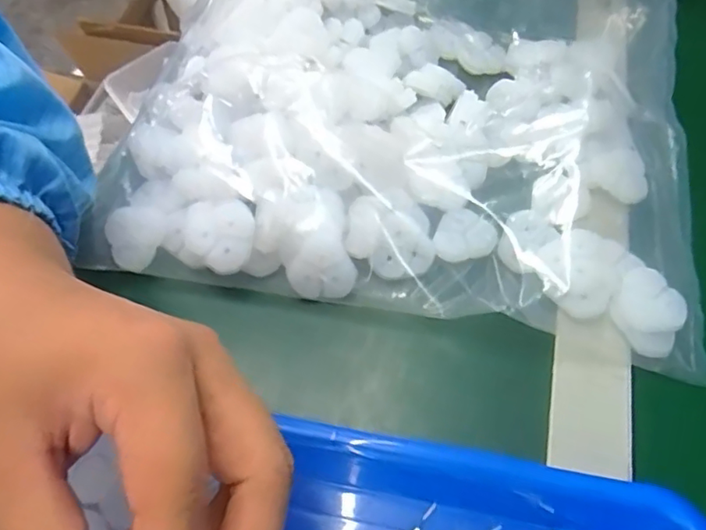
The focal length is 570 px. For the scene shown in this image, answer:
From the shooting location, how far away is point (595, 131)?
368 mm

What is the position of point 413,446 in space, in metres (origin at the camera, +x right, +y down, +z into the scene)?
(0.027, 0.079, 0.249)

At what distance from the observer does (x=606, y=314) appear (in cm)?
30.4

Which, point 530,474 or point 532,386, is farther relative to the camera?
point 532,386

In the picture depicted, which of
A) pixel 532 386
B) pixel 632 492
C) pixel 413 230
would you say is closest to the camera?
pixel 632 492

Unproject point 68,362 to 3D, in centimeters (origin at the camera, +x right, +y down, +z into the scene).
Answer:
(-8.2, 2.8, 17.3)

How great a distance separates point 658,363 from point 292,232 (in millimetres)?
207

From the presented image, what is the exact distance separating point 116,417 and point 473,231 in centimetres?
22.2

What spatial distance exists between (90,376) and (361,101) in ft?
0.755

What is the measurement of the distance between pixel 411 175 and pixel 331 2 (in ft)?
0.605

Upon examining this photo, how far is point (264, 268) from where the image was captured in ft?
1.080

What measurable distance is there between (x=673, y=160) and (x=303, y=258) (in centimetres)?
23.0

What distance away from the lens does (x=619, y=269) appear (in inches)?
12.24

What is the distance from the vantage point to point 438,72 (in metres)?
0.382

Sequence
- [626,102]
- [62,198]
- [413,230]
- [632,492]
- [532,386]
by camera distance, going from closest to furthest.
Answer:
[632,492] < [62,198] < [532,386] < [413,230] < [626,102]

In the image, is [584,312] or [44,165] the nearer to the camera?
[44,165]

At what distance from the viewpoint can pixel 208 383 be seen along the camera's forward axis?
0.629 feet

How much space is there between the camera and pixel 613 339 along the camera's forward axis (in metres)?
0.299

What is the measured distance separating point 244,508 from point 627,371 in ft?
0.683

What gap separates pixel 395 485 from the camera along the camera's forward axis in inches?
10.25

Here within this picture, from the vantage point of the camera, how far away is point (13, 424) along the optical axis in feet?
0.570

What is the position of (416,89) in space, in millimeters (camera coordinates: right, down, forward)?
(44, -120, 383)

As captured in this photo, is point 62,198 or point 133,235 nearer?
point 62,198
